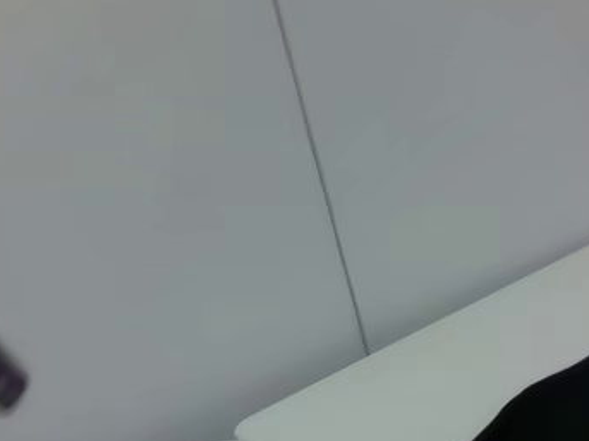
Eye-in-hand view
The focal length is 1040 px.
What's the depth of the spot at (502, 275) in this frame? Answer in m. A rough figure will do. 1.05 metres
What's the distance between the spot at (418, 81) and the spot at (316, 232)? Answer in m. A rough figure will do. 0.17 metres
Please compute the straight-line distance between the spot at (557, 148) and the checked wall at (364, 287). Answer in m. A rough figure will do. Not in this picture
